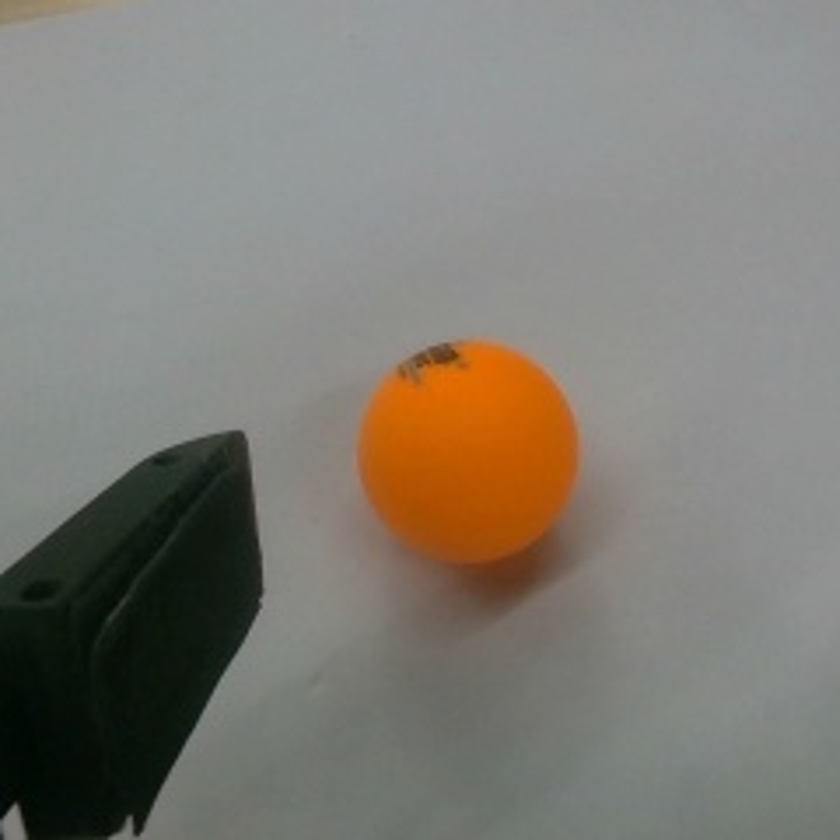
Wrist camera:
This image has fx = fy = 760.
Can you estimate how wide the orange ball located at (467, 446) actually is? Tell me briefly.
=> About 1.5 inches.
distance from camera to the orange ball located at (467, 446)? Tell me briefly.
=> The camera is 4.9 inches from the orange ball located at (467, 446).
